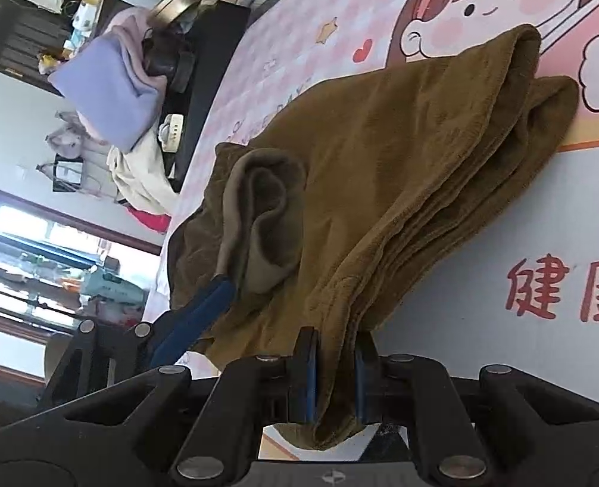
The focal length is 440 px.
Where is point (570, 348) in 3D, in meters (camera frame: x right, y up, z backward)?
(0.103, -0.041, -0.145)

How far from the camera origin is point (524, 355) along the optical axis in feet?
0.530

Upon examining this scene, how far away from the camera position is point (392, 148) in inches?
9.56

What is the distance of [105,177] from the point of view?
255.3 centimetres

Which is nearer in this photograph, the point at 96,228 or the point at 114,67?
the point at 114,67

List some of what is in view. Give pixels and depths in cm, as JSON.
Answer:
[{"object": "metal bowl", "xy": [178, 3], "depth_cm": 77.3}, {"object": "brown garment", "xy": [392, 168], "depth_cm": 23.9}, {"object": "paler waistband", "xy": [261, 228], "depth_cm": 31.6}]

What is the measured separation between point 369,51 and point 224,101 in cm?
38.4

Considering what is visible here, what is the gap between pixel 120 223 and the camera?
2678 mm

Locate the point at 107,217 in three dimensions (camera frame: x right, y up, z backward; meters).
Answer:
(-1.216, 0.155, -2.631)

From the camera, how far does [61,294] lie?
3.287 meters

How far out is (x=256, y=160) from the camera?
1.062ft

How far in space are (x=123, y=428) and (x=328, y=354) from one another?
7.1 cm

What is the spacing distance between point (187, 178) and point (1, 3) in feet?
5.396

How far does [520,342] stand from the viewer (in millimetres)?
165

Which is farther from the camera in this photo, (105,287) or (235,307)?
(105,287)

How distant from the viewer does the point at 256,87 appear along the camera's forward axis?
1.838ft

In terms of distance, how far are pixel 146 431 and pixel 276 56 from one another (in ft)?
1.781

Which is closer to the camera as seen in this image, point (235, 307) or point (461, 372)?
point (461, 372)
